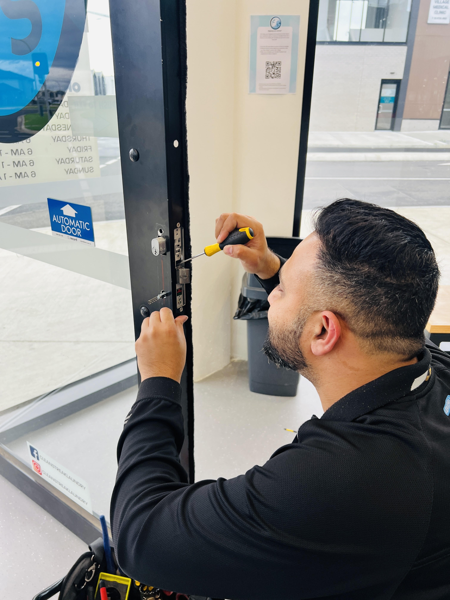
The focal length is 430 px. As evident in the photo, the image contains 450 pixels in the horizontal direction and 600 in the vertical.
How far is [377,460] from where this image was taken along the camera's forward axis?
645 mm

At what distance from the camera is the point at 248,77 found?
225cm

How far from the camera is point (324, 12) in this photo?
2334 millimetres

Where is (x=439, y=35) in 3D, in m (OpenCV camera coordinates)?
(1.12, -1.39, 2.25)

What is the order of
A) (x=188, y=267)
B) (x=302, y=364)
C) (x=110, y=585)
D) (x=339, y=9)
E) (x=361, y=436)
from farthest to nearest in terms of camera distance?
(x=339, y=9) > (x=110, y=585) > (x=188, y=267) > (x=302, y=364) > (x=361, y=436)

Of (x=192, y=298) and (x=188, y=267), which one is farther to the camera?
(x=192, y=298)

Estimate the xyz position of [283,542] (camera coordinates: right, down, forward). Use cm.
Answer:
(9, 36, 64)

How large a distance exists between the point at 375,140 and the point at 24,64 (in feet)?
7.40

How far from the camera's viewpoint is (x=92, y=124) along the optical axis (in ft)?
3.37

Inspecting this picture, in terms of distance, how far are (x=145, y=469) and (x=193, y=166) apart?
1.67 metres

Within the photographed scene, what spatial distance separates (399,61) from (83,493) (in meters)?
2.68

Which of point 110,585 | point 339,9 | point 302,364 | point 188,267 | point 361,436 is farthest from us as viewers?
point 339,9

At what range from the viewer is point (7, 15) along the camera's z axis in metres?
1.07

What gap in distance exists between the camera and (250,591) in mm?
679

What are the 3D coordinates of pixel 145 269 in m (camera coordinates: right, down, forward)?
(-0.19, -0.07, 1.04)

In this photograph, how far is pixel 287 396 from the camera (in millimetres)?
2539

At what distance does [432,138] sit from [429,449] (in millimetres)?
2430

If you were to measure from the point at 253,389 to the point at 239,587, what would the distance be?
1.89 m

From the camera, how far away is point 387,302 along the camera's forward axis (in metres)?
0.72

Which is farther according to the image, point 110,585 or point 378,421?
point 110,585

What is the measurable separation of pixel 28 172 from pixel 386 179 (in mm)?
2302

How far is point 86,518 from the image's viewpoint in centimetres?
157

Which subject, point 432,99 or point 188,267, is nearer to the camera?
point 188,267
